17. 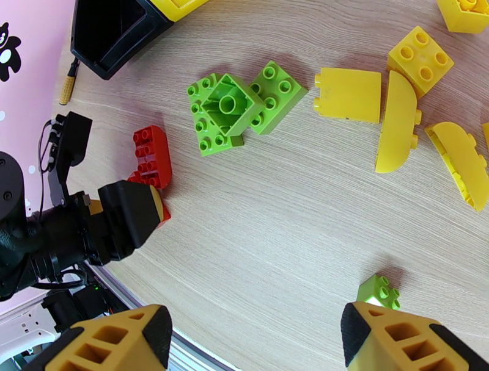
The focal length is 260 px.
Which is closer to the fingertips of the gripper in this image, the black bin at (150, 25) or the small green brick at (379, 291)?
small green brick
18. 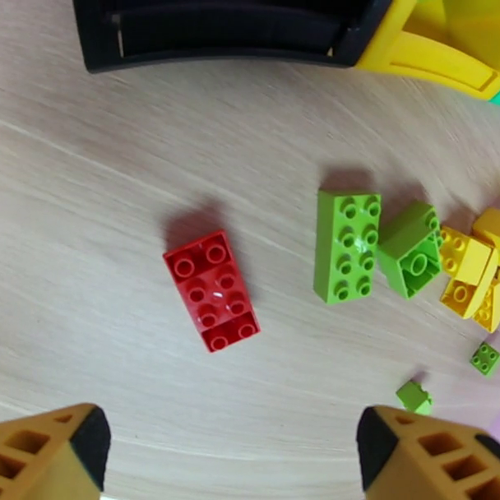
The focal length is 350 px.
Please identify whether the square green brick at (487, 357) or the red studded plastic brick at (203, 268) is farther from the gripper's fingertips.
square green brick
